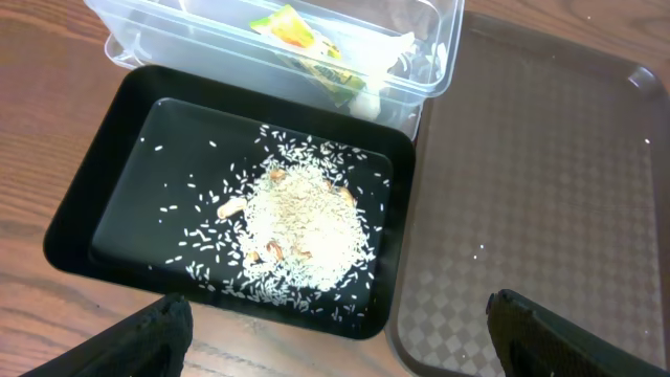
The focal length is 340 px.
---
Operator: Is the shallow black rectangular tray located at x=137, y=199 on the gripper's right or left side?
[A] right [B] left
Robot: B
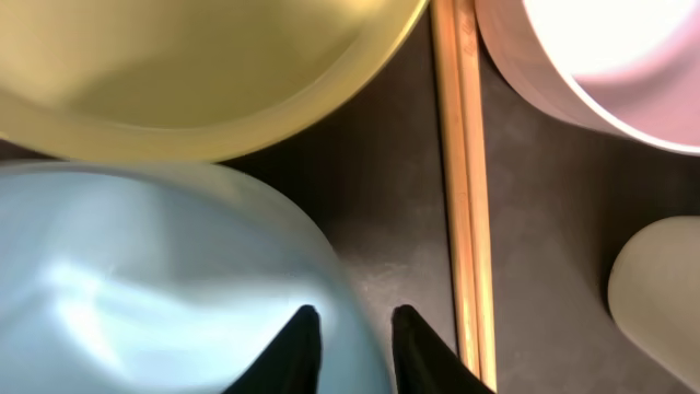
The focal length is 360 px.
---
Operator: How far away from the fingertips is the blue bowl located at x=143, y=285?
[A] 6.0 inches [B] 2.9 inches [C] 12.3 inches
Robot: B
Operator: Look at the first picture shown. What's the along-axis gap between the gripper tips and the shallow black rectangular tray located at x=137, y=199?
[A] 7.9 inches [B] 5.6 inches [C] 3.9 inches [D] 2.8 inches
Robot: A
